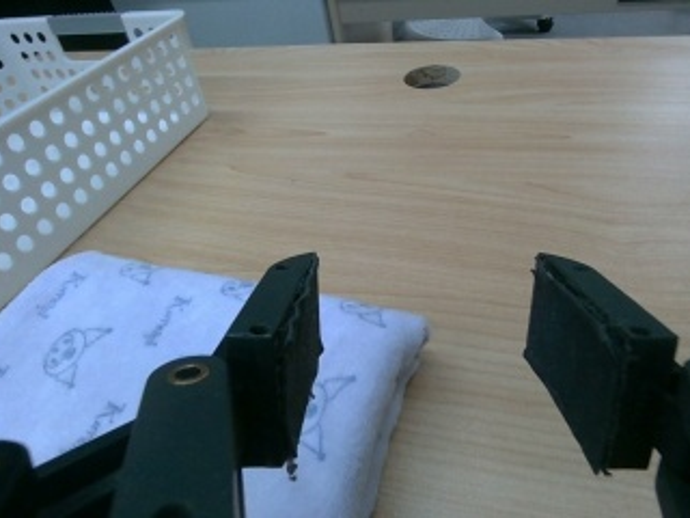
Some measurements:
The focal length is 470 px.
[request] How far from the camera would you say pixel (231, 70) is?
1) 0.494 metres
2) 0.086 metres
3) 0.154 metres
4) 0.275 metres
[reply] 1) 0.494 metres
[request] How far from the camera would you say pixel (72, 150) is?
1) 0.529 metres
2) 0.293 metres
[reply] 2) 0.293 metres
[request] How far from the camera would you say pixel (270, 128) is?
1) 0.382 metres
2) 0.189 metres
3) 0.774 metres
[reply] 1) 0.382 metres
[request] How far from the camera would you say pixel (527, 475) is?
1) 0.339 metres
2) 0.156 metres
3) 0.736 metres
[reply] 2) 0.156 metres
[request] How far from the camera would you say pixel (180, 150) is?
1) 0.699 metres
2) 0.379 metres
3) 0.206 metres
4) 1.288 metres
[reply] 2) 0.379 metres
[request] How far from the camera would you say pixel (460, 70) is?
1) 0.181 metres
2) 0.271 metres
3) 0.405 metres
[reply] 3) 0.405 metres
